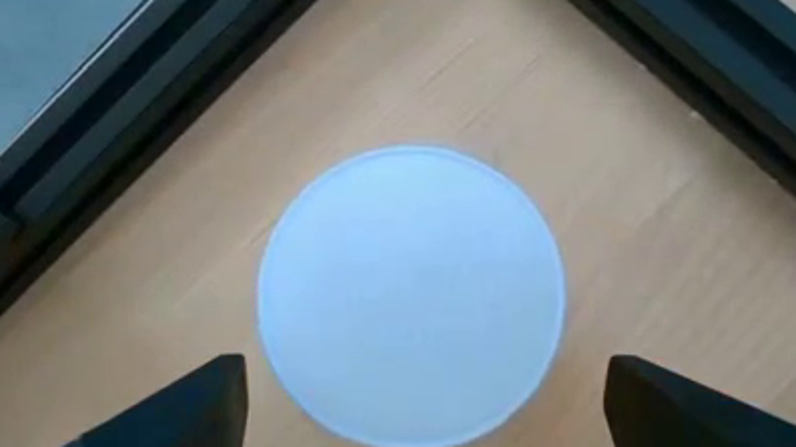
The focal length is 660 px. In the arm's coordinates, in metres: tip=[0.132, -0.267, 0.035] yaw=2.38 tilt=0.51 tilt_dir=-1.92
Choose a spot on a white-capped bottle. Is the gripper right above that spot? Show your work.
White-capped bottle: pixel (412, 297)
Where the gripper would land: (438, 375)
Error right in the picture ≈ 0.000 m
Error up in the picture ≈ 0.012 m
Picture right, in the arm's axes = (cos(yaw), sin(yaw)) = (cos(2.38), sin(2.38)) = (-0.724, 0.690)
Picture up, in the arm's axes = (-sin(yaw), cos(yaw)) = (-0.690, -0.724)
Move = error right · picture right + error up · picture up = 0.000 · (-0.724, 0.690) + 0.012 · (-0.690, -0.724) = (-0.008, -0.009) m
New position = tip + move = (0.132, -0.267) + (-0.008, -0.009) = (0.124, -0.276) m
Distance to move = √((-0.008)² + (-0.009)²) = 0.012 m
Lined up (within 0.02 m)? 0.012 < 0.02, so yes
